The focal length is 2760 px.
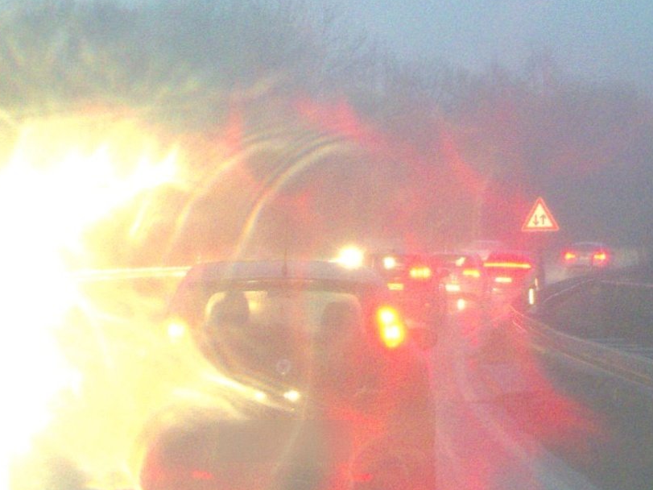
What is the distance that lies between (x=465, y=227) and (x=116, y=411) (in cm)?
4720

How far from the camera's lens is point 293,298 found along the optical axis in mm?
13820

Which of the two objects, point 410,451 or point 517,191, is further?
point 517,191

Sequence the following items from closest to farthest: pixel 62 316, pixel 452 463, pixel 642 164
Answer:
pixel 452 463 < pixel 62 316 < pixel 642 164

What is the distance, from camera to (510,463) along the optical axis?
13740mm

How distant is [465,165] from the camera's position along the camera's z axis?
6072 centimetres

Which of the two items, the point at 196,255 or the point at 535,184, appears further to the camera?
the point at 535,184

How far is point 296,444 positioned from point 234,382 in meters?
0.43

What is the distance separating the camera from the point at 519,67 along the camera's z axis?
198 feet

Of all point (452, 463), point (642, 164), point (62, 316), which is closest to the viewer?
point (452, 463)

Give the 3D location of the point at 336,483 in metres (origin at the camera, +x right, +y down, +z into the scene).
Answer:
(0.05, 1.17, 13.60)

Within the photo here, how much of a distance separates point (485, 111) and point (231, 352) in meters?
47.2

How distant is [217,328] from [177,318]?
0.23 meters

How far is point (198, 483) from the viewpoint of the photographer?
1366cm

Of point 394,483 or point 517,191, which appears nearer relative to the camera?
point 394,483

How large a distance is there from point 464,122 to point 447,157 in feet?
2.87

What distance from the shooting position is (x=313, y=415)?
13.7 metres

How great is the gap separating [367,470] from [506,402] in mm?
767

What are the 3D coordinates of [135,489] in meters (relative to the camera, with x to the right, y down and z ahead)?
(-0.95, 1.20, 13.66)

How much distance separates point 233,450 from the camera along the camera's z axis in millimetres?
13700

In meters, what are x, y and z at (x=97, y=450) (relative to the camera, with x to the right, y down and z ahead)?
(-1.13, 1.00, 13.58)

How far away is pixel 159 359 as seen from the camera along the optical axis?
13.6m

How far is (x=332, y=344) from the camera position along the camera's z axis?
13.7m
